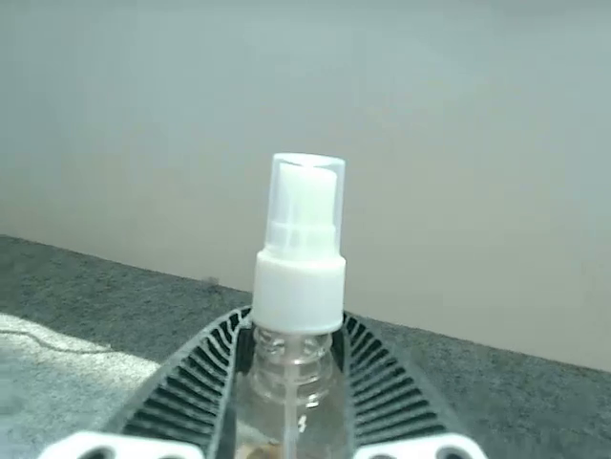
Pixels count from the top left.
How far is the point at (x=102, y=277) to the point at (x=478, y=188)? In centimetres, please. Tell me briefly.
Estimated: 28.8 centimeters.

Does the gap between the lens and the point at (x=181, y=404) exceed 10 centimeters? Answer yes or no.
no

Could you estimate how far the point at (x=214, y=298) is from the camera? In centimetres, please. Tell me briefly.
Approximately 32.4 centimeters.

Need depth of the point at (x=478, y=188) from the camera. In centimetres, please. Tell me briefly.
Around 25.2 centimeters.

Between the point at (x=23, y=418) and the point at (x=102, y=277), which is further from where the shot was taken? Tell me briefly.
the point at (x=102, y=277)

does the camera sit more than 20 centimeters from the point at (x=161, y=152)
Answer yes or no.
yes

